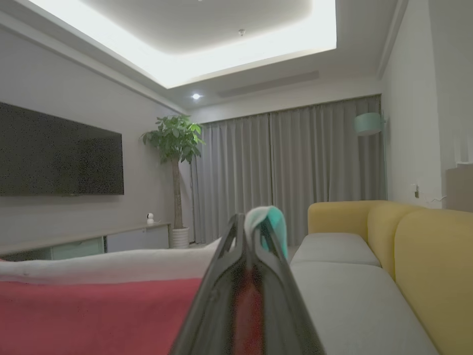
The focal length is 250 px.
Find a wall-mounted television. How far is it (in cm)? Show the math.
Pixel: (55, 155)
Opposite edges: (56, 117), (56, 194)
Apparent size = 194 − 117 = 77 px
Real size ≈ 71.3 cm
Depth = focal length × real size ÷ apparent size = 250 × 71.3 ÷ 77 = 231.5 cm
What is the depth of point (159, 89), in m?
3.550
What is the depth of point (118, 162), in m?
2.837
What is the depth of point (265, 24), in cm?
247.4
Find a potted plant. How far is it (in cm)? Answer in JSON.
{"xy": [173, 139], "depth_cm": 340.5}
